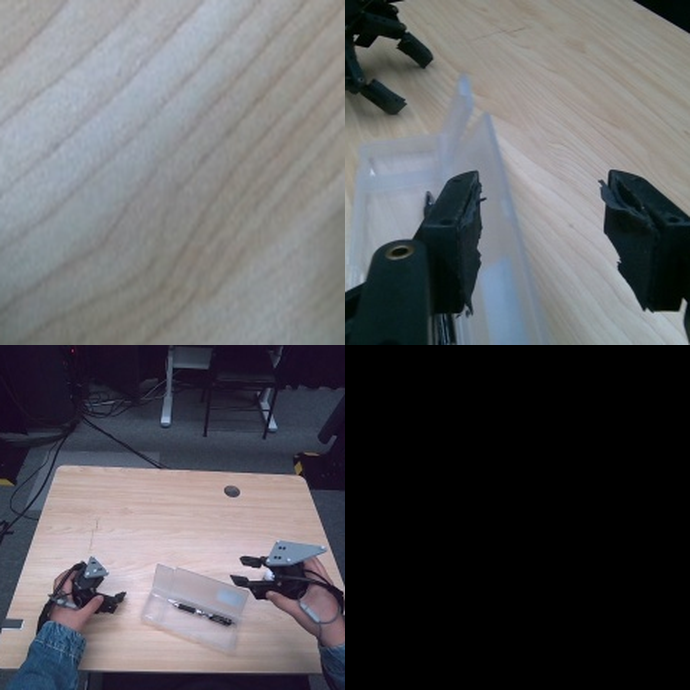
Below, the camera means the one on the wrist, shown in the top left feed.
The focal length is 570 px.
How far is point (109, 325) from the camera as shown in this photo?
0.306ft

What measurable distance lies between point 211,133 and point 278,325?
1.45 inches

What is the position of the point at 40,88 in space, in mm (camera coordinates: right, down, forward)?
(-26, -16, 111)

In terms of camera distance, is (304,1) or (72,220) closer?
(72,220)

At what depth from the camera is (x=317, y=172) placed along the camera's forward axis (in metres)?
0.11

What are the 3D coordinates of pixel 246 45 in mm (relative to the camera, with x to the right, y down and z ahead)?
(15, -26, 119)

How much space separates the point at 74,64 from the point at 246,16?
0.04 meters

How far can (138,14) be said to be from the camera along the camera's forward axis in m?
0.12

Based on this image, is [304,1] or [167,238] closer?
[167,238]

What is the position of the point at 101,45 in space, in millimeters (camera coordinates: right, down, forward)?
(-15, -26, 116)

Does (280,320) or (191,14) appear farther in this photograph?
(191,14)

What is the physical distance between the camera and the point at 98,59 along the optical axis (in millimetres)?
115

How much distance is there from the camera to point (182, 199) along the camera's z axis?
0.10 meters

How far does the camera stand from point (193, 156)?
0.352 ft

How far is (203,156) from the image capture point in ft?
0.35

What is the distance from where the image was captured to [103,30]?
0.385 ft

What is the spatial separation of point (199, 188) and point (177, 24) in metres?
0.04

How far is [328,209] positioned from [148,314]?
0.123 feet

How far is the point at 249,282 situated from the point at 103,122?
1.57 inches

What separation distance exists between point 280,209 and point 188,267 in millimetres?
20

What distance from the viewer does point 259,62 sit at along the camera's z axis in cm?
11.8
